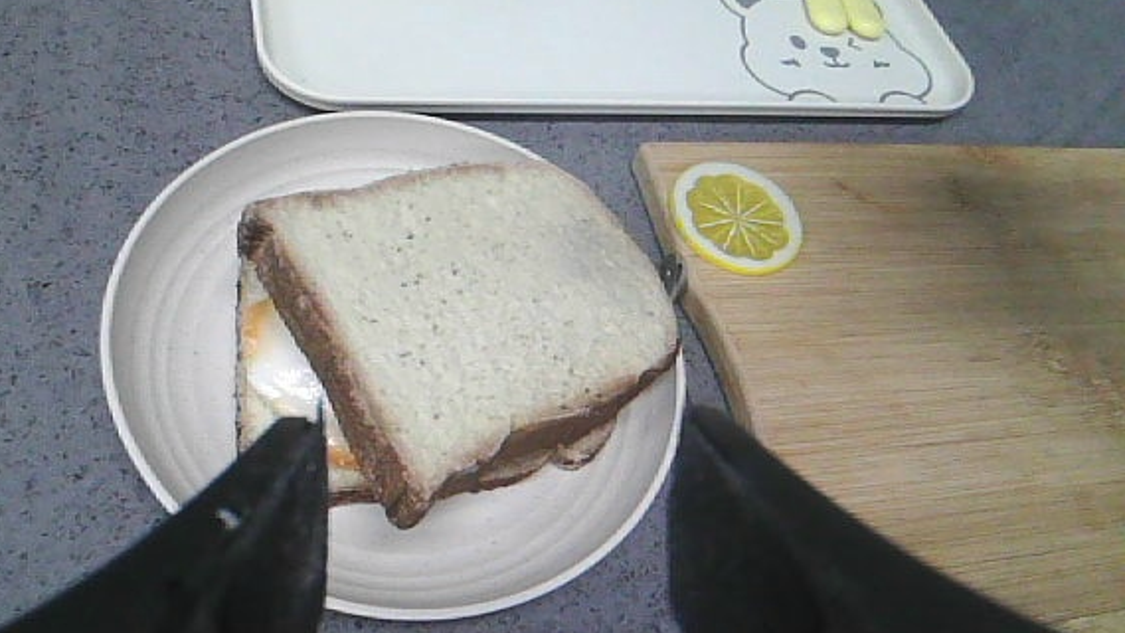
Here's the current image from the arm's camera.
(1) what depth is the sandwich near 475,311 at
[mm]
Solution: The sandwich near 475,311 sits about 314 mm away.
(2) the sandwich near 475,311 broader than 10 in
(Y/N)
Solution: N.
